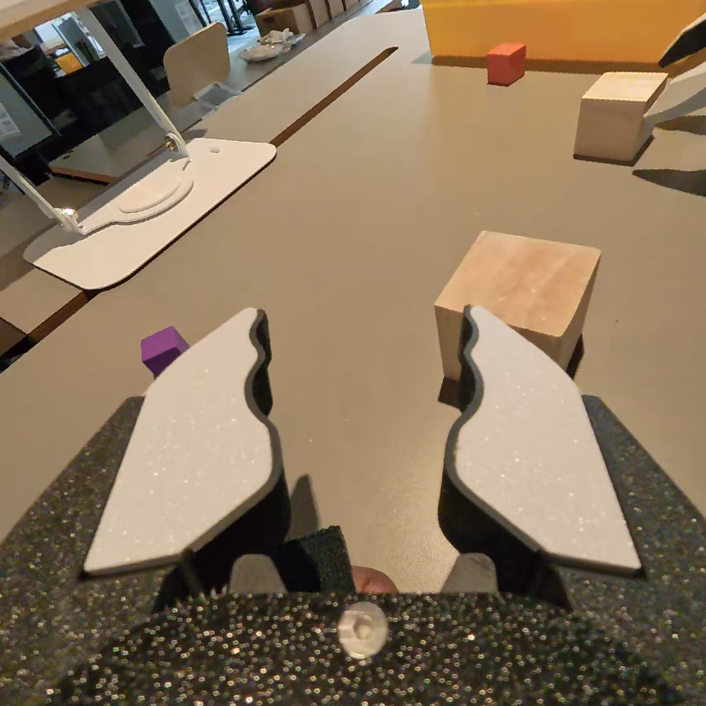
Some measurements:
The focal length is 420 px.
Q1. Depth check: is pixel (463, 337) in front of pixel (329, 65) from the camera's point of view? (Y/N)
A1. Y

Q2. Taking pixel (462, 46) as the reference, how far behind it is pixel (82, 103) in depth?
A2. 166.5 cm, approximately.

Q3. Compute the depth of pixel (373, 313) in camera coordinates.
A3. 24.4 cm from the camera.

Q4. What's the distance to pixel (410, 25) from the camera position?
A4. Close to 58.2 cm.

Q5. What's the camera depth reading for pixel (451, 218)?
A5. Roughly 28.2 cm.

